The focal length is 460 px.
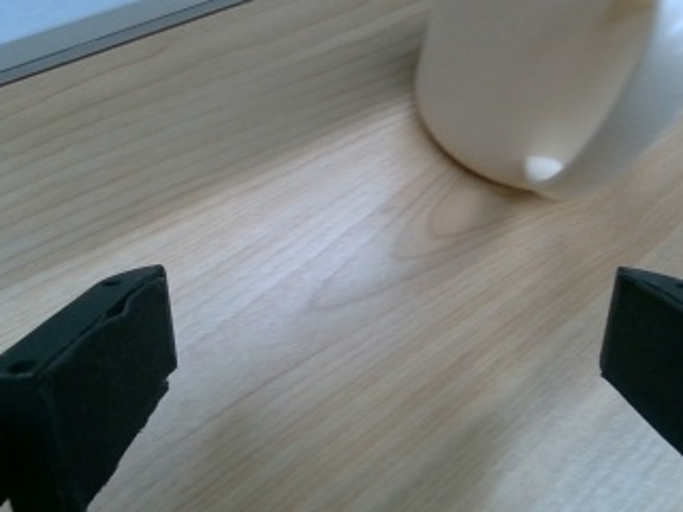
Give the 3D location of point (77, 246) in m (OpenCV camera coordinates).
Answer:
(-0.079, -0.003, 0.138)

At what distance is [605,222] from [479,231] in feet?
0.15

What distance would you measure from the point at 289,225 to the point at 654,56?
101mm

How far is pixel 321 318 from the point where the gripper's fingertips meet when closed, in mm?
26

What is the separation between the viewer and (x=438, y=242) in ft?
0.49

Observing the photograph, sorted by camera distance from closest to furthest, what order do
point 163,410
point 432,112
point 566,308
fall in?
point 163,410
point 566,308
point 432,112

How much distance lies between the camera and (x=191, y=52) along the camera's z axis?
188mm

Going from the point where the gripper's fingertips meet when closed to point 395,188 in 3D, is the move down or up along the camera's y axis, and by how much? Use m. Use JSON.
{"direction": "up", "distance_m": 0.030}

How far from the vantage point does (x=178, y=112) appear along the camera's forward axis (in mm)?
170

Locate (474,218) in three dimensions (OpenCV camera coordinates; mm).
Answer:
(44, -12, 154)

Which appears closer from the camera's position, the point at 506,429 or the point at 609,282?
the point at 506,429

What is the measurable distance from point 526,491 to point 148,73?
0.618 feet

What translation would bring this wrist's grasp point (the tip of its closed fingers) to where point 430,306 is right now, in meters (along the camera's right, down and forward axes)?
(0.017, 0.007, 0.023)

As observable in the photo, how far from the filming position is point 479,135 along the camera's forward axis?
14.7cm

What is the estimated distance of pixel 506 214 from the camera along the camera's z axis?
0.512 ft

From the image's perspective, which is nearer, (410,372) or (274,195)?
(410,372)

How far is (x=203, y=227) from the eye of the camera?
145mm

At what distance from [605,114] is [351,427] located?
9.4cm

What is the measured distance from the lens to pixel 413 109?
0.18 metres

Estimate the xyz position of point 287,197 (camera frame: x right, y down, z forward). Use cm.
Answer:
(-1.8, -1.9, 15.3)

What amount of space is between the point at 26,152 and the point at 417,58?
15.3 centimetres

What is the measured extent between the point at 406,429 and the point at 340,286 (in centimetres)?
4.4

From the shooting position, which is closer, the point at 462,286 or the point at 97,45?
the point at 462,286

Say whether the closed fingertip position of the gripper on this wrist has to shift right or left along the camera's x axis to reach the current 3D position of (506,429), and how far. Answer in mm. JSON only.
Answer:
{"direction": "right", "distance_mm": 34}

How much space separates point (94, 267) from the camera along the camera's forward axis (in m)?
0.14

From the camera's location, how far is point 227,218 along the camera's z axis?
0.483ft

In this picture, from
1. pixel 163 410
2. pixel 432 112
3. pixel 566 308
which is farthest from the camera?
pixel 432 112
